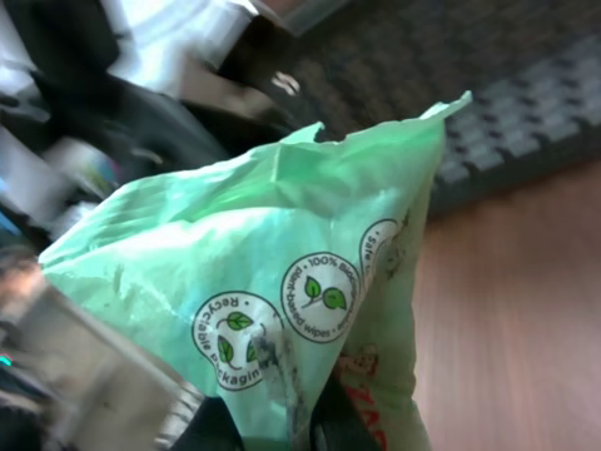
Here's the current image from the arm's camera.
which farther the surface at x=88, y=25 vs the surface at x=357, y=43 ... the surface at x=357, y=43
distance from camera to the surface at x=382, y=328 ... 9.7 cm
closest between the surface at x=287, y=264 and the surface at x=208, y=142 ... the surface at x=287, y=264
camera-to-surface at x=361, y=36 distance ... 37.1 cm
